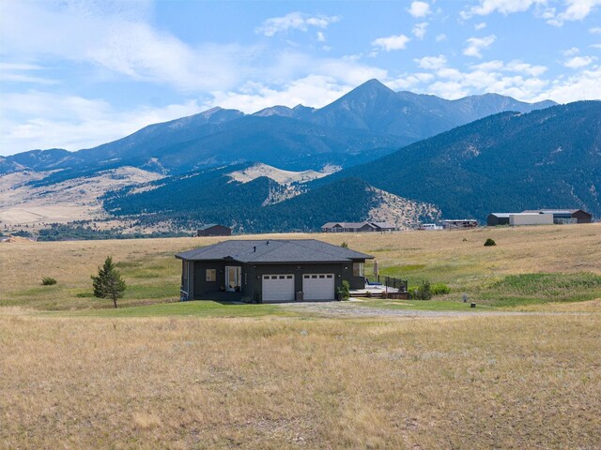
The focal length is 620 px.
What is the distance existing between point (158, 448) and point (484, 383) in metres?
9.58

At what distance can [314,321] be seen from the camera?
108 feet

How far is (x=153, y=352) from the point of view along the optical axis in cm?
2489

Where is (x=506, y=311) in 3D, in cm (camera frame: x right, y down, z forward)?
(1291, 544, 3866)

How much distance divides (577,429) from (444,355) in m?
7.50

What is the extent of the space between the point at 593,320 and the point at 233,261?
3084 cm

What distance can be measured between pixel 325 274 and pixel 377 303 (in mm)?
6081

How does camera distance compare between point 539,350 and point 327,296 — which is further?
point 327,296

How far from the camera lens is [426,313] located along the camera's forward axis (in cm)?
3762

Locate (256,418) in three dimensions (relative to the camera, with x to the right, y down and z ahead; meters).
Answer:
(-1.18, 5.23, 16.66)

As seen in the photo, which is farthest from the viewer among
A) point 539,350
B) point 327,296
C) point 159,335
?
point 327,296

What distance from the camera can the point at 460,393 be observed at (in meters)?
17.7

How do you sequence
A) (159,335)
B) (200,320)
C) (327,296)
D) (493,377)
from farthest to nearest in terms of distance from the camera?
(327,296)
(200,320)
(159,335)
(493,377)

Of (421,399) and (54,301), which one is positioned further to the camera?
(54,301)

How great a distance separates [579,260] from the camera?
62.5 metres

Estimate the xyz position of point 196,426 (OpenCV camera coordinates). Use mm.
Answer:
(-2748, 5334, 16344)

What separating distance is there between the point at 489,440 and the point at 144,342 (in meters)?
16.6

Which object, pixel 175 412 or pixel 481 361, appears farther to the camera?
pixel 481 361

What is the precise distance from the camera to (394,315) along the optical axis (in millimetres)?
36781

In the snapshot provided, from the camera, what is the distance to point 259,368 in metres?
21.5

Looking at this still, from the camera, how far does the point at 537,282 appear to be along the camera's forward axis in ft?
171

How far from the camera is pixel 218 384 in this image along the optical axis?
64.7 feet

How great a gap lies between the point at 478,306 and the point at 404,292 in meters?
9.51
